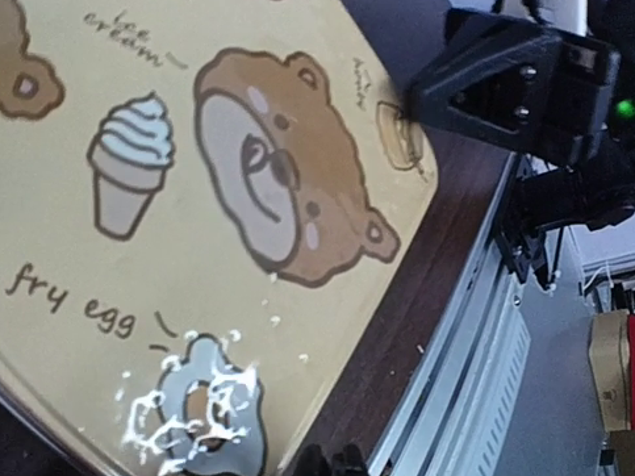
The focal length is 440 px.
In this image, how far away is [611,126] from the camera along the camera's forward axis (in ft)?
0.866

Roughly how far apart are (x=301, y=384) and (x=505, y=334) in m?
0.289

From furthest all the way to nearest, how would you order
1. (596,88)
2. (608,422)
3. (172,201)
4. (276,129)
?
(608,422)
(596,88)
(276,129)
(172,201)

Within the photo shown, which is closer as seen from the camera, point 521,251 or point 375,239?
point 375,239

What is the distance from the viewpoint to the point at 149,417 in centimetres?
8.2

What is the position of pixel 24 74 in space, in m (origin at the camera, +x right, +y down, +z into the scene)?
(-0.065, -0.036, 0.078)

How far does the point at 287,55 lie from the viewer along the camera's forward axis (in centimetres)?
14.5

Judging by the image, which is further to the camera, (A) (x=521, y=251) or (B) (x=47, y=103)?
(A) (x=521, y=251)

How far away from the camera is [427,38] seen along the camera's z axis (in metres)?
0.398

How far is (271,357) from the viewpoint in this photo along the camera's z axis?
109 mm

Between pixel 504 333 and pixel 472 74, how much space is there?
9.53 inches

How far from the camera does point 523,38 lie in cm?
17.6

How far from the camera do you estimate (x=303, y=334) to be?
0.119 metres

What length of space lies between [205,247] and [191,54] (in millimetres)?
56

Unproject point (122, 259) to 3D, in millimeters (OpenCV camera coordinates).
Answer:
(-41, 5, 88)

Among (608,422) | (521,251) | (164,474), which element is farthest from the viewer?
(608,422)

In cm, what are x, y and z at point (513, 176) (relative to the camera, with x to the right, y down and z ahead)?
(21.5, -6.7, 45.2)

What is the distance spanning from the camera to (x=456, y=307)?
0.303 metres

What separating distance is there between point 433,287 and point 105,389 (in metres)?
0.240

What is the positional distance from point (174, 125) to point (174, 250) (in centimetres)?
3.2

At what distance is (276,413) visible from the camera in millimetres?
105

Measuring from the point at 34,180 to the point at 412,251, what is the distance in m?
0.234

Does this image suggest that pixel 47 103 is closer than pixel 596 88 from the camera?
Yes
